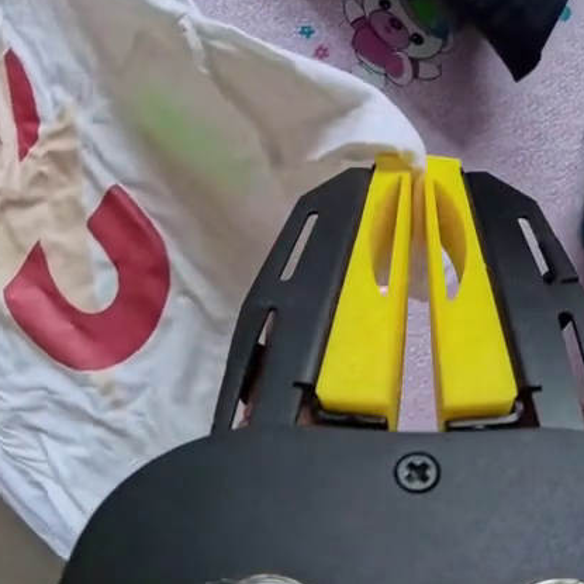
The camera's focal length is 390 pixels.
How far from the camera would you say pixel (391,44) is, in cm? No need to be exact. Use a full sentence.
The depth of pixel (391,44) is 38 cm.
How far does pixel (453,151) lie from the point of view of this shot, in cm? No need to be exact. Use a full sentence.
The photo places pixel (453,151) at a depth of 39 cm.
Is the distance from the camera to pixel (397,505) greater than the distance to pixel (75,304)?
No
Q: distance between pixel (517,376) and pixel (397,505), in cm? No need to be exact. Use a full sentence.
From pixel (517,376) to pixel (397,505) it is 3 cm.
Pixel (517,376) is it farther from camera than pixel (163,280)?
No
